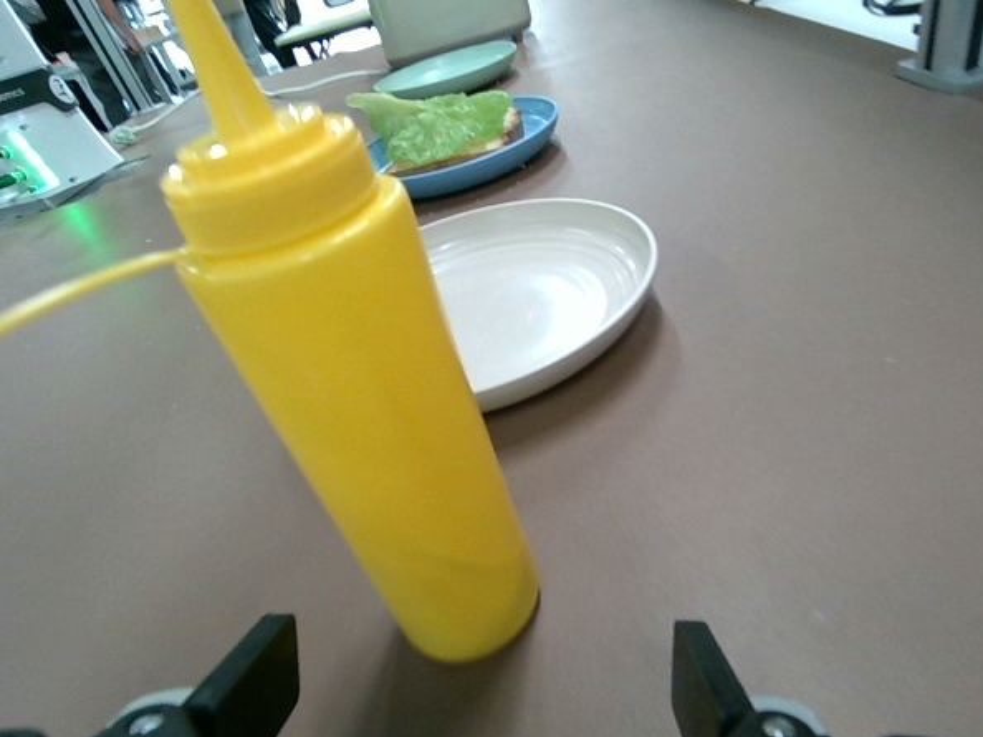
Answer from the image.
Give the straight-line distance between the yellow squeeze bottle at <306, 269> and the tool tip. Give it in m. Round it.
Answer: 0.10m.
Does the plate at <541, 280> lie closer than 0.096m to the tips of the claw?
Answer: No.
